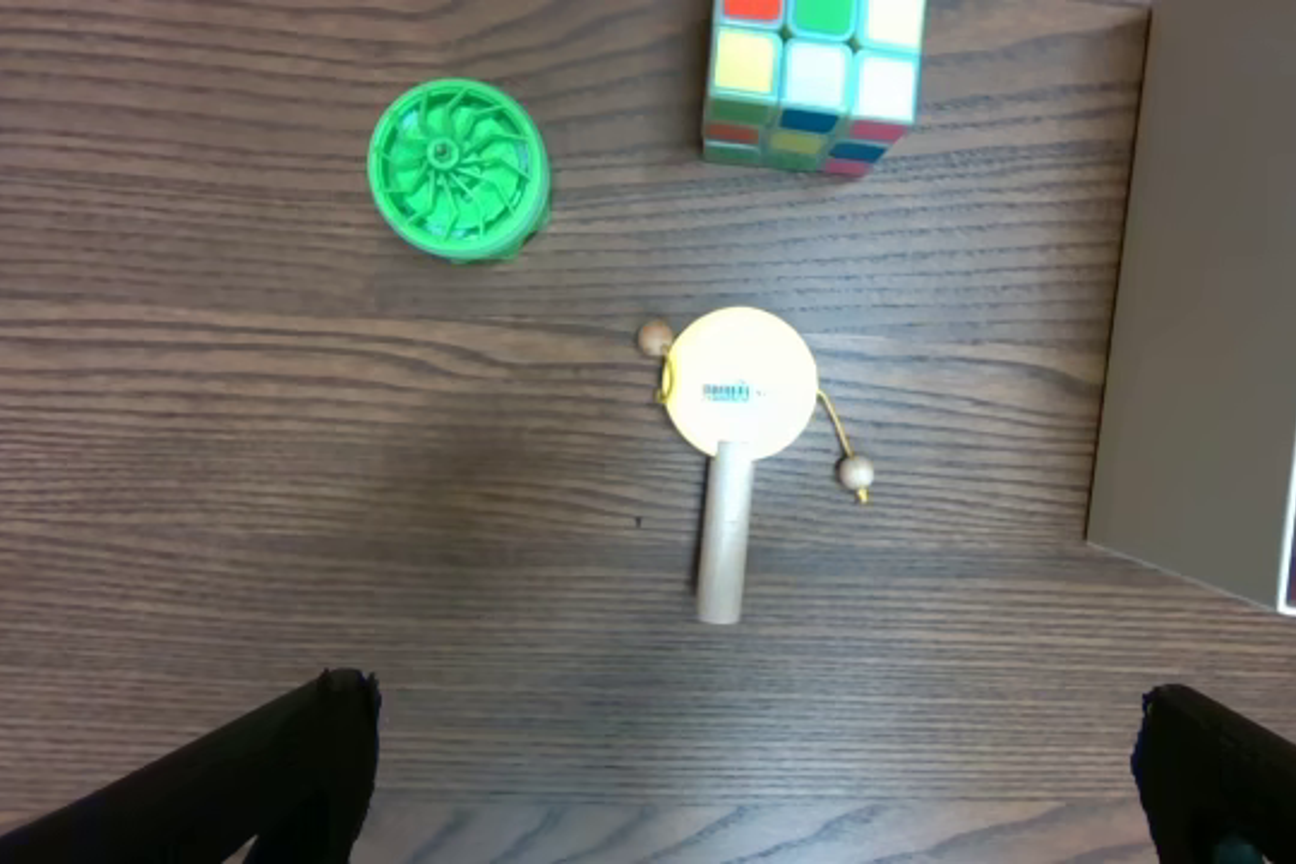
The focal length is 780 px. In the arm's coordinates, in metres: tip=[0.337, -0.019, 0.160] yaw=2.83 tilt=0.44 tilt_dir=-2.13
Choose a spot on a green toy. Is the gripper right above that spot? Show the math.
Green toy: at (457, 145)
Spot straight below the gripper: (703, 523)
Offset right in the image: about -0.073 m
Offset up in the image: about 0.113 m
Image right, in the arm's axes = (cos(yaw), sin(yaw)) = (cos(2.83), sin(2.83)) = (-0.952, 0.307)
Image up, in the arm's axes = (-sin(yaw), cos(yaw)) = (-0.307, -0.952)
Move = offset right * image right + offset up * image up = -0.073 * (-0.952, 0.307) + 0.113 * (-0.307, -0.952) = (0.035, -0.130) m
Goal = tip + move = (0.337, -0.019) + (0.035, -0.130) = (0.372, -0.149) m
Distance to move = sqrt(0.035^2 + (-0.130)^2) = 0.135 m
Lined up (within 0.02 m)? 0.135 >= 0.02, so no
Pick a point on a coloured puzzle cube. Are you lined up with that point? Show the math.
Coloured puzzle cube: at (814, 58)
Spot straight below the gripper: (703, 523)
Offset right in the image: about 0.027 m
Offset up in the image: about 0.129 m
Image right, in the arm's axes = (cos(yaw), sin(yaw)) = (cos(2.83), sin(2.83)) = (-0.952, 0.307)
Image up, in the arm's axes = (-sin(yaw), cos(yaw)) = (-0.307, -0.952)
Move = offset right * image right + offset up * image up = 0.027 * (-0.952, 0.307) + 0.129 * (-0.307, -0.952) = (-0.065, -0.115) m
Goal = tip + move = (0.337, -0.019) + (-0.065, -0.115) = (0.272, -0.134) m
Distance to move = sqrt((-0.065)^2 + (-0.115)^2) = 0.132 m
Lined up (within 0.02 m)? 0.132 >= 0.02, so no
